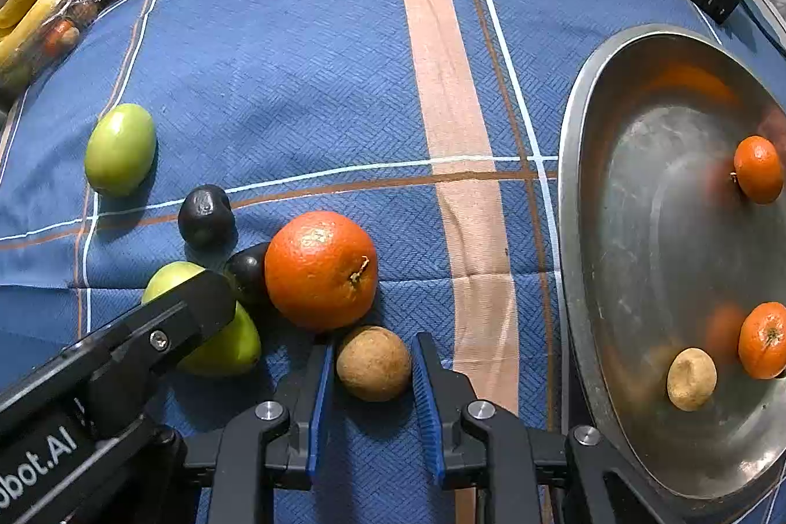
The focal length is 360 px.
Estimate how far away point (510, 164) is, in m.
0.134
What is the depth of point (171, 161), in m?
0.161
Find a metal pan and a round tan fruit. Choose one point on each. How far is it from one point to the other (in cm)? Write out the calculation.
Metal pan: pixel (669, 257), depth ≈ 11.8 cm
Round tan fruit: pixel (372, 365), depth ≈ 11.1 cm
Offset in the image plane ≈ 13.8 cm
Depth offset = 11.8 − 11.1 = 0.7 cm
Distance = √(offset in the image plane² + depth offset²) = √(13.8² + 0.7²) = 13.8 cm
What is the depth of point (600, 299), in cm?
11.9
